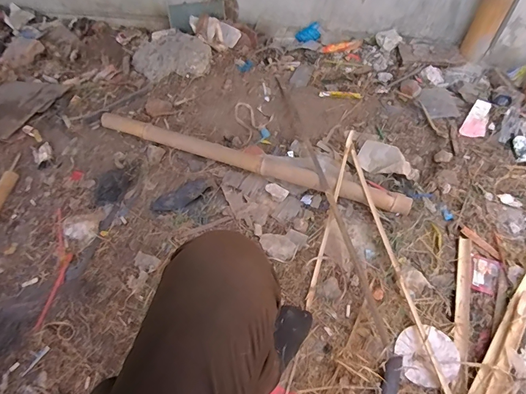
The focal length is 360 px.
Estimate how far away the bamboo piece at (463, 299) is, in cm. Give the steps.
Edge pixels: (465, 238), (460, 359)
Real size ≈ 28.5 cm
Apparent size = √((465 - 460)² + (359 - 238)²) = 121 px
Depth = focal length · real size / apparent size = 360 · 28.5 / 121 = 84.8 cm
